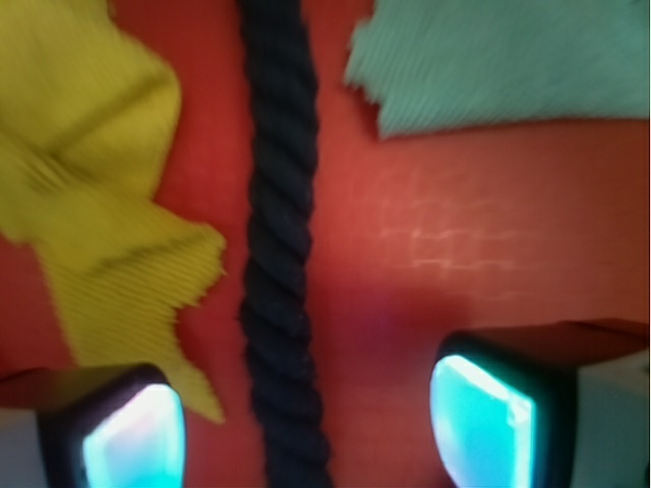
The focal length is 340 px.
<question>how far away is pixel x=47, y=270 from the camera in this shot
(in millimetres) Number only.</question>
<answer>91</answer>
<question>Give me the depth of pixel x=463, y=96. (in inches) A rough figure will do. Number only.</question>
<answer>3</answer>
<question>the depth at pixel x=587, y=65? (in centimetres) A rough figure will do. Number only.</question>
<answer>8</answer>
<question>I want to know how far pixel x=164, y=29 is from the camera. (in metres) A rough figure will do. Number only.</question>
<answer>0.09</answer>
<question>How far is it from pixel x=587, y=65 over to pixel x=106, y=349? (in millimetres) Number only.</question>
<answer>157</answer>
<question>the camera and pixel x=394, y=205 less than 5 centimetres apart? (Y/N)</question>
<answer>N</answer>
